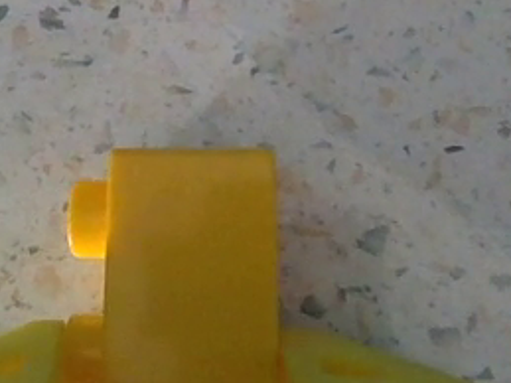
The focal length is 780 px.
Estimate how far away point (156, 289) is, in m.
0.085
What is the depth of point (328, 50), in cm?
10.5
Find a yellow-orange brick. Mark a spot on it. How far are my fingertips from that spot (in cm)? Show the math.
Where the fingertips would meet: at (172, 366), depth ~ 9.3 cm
Yellow-orange brick: at (194, 267), depth ~ 8.5 cm
Ahead = object depth - fingertip depth = 8.5 - 9.3 = -0.8 cm
Right of the fingertips ~ 0.2 cm
Down from the fingertips ~ -1.4 cm
Total distance = sqrt(ahead**2 + right**2 + down**2) = sqrt((-0.8)**2 + 0.2**2 + (-1.4)**2) = 1.6 cm
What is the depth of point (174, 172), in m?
0.088
